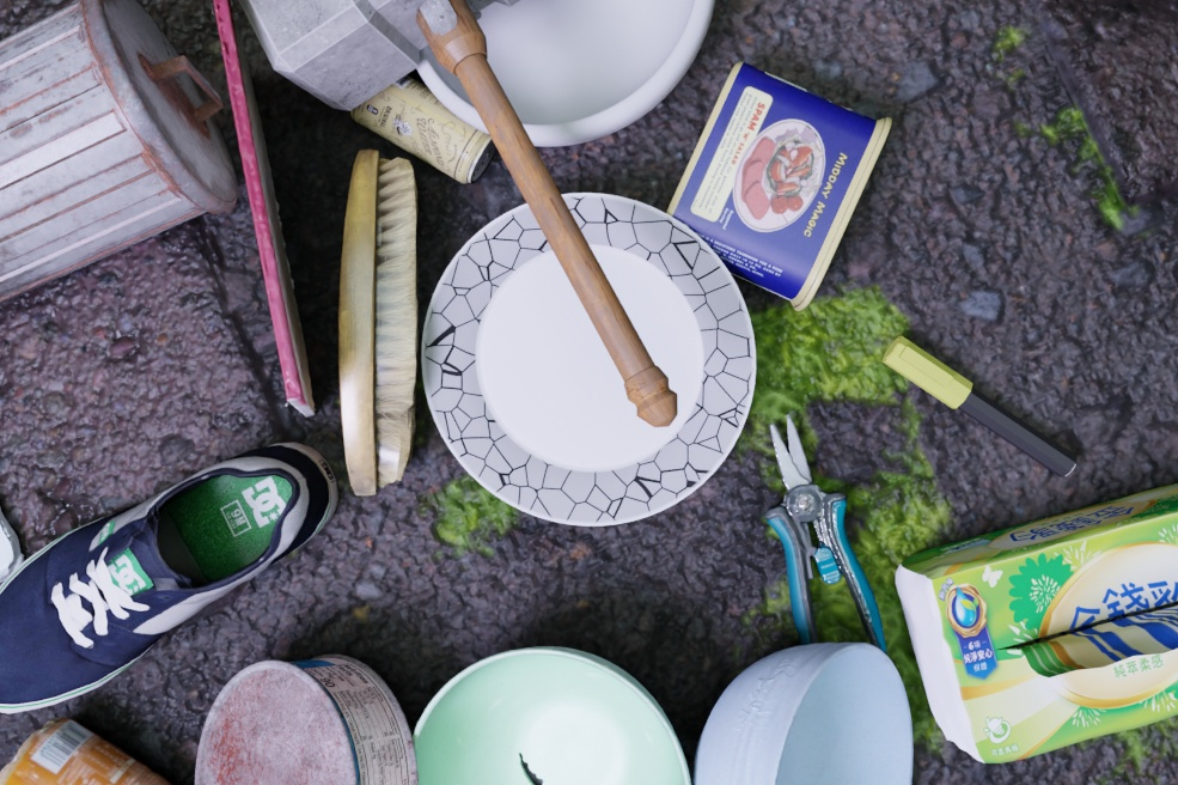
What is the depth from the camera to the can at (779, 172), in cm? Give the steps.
Opposite edges: (816, 95), (735, 274)
Real size across the line of sight: about 11.2 cm
Size in pixels = sqrt((816 - 735)^2 + (274 - 95)^2) = 196 px
Focal length: about 1100 px
Depth = focal length * real size / size in pixels = 1100 * 11.2 / 196 = 62.9 cm
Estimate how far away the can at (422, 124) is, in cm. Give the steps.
Opposite edges: (373, 97), (488, 164)
Real size across the line of sight: about 7.7 cm
Size in pixels = sqrt((488 - 373)^2 + (164 - 97)^2) = 133 px
Depth = focal length * real size / size in pixels = 1100 * 7.7 / 133 = 63.7 cm
